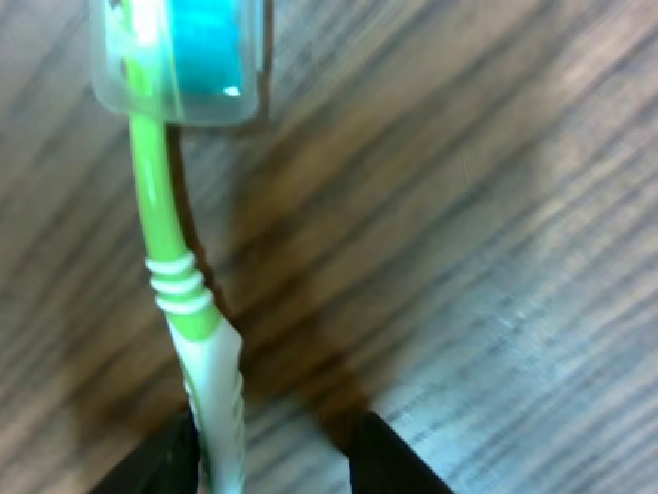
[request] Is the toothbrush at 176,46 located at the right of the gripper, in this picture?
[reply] No
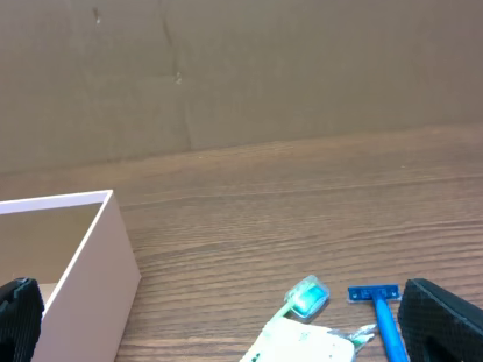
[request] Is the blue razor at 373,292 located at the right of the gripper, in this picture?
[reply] Yes
